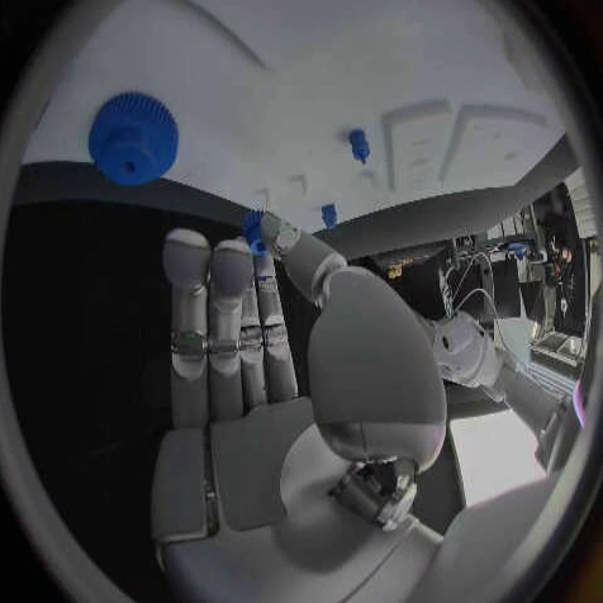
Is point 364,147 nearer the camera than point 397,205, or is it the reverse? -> Point 364,147
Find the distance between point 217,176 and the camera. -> About 125 millimeters
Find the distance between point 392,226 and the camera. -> About 335 millimeters
